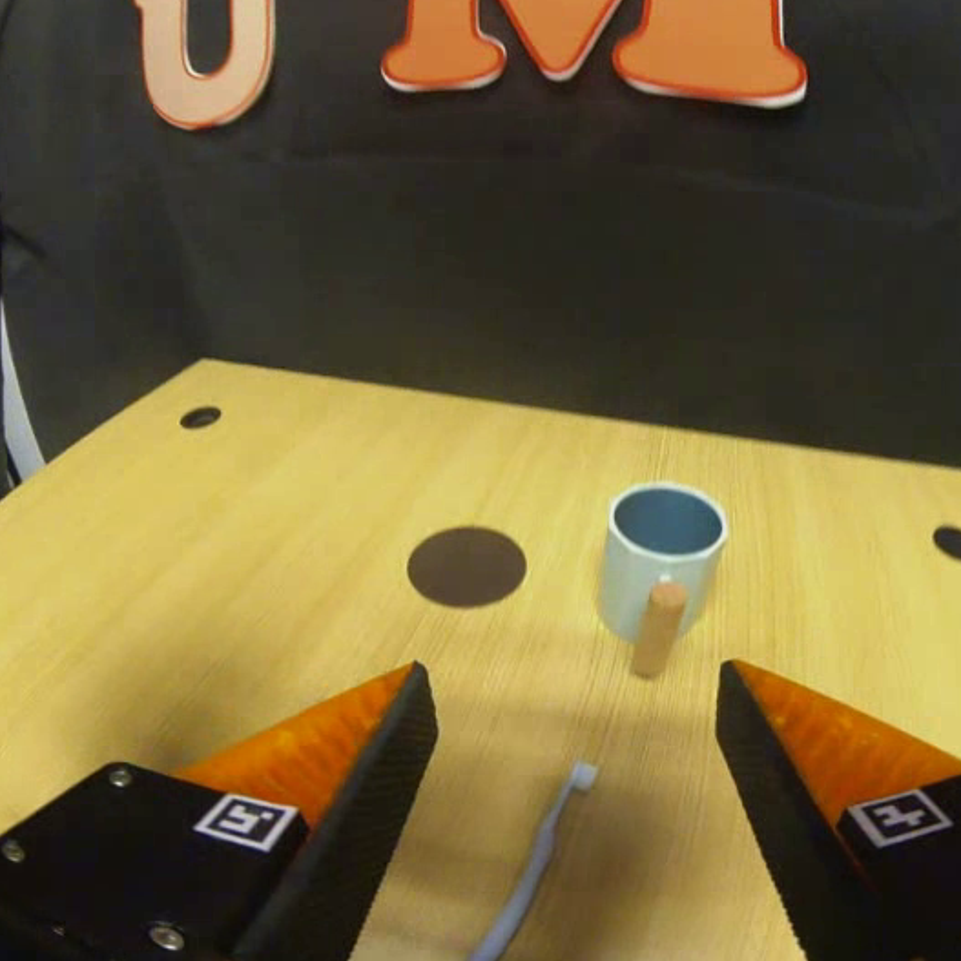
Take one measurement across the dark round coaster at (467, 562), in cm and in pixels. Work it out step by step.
Real span ≈ 9.0 cm
Edge pixels: (409, 567), (526, 567)
Span in the image = 526 - 409 = 117 px
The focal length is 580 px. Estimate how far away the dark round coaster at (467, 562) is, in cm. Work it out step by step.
Distance from the camera = focal length · real span / span in the image = 580 · 9.0 / 117 = 44.6 cm
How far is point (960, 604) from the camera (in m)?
0.398
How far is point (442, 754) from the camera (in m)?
0.278
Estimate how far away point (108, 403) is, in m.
0.644
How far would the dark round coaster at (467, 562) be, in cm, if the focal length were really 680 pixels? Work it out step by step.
Distance from the camera = focal length · real span / span in the image = 680 · 9.0 / 117 = 52.3 cm
